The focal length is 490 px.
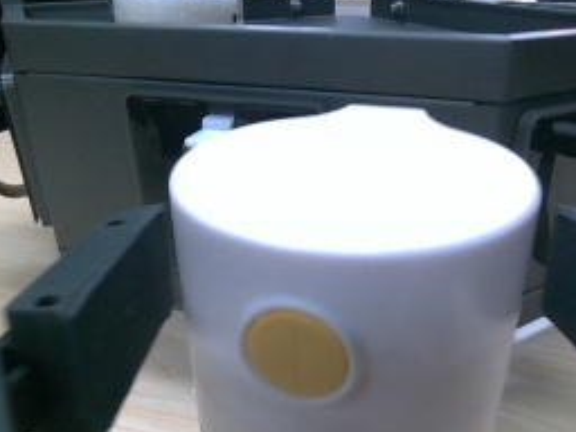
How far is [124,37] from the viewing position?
22.8cm

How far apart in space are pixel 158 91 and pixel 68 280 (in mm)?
171

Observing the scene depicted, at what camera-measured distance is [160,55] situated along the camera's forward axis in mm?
225

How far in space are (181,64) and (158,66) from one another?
12mm

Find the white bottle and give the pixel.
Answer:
(356, 313)

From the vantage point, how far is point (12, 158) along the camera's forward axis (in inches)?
20.00

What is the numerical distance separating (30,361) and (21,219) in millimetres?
362

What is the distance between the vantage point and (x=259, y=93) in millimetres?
215

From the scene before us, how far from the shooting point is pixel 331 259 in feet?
0.223

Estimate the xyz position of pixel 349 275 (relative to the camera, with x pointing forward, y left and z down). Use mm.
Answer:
(68, -9, 8)

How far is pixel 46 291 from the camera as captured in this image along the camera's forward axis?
0.073 m

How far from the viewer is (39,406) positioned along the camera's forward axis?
0.073 metres

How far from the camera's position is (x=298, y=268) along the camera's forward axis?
0.070m

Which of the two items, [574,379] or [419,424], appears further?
[574,379]

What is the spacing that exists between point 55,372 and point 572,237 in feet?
0.304

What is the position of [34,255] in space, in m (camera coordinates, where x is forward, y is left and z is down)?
(0.340, 0.171, 0.026)

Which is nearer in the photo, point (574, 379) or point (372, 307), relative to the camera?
point (372, 307)
